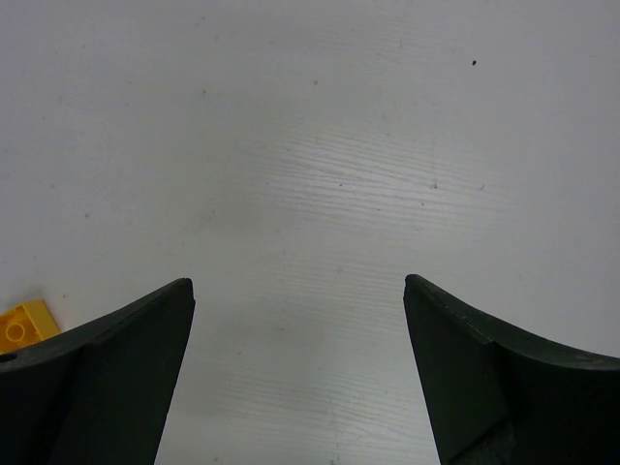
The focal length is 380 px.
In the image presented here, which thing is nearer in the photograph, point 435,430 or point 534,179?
point 435,430

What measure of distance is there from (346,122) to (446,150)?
0.082m

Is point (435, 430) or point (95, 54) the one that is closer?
point (435, 430)

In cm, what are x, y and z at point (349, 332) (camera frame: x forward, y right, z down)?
(29.3, 2.9, 7.5)

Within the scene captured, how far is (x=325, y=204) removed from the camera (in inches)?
11.63

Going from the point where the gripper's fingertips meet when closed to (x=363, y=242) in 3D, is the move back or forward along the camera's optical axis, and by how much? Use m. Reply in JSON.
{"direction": "forward", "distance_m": 0.146}

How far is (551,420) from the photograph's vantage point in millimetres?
59

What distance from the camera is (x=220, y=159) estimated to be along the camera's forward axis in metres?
0.294

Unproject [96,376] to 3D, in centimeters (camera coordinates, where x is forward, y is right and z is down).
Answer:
(8.2, -4.7, 3.1)

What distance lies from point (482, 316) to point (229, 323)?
0.734 ft

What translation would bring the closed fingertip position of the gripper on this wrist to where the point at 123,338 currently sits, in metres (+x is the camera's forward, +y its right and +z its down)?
(-0.055, -0.041, 0.006)

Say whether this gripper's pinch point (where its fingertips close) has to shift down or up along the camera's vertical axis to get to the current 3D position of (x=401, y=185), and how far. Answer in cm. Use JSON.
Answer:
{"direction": "up", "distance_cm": 5.8}

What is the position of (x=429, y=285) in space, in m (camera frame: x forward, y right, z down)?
(0.129, 0.040, 0.017)

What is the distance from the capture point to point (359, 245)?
29.5 cm

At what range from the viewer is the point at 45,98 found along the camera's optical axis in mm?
291

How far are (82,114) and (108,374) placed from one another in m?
0.272

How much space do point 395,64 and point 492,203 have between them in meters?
0.134

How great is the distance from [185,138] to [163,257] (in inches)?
3.66

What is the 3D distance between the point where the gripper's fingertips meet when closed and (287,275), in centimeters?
14.5

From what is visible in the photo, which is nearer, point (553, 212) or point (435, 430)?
point (435, 430)

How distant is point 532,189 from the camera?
0.990 feet

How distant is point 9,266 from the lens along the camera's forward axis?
28.6cm

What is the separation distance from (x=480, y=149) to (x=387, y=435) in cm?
23.4

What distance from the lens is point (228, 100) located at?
0.970 ft

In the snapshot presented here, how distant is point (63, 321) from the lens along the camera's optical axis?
286 mm
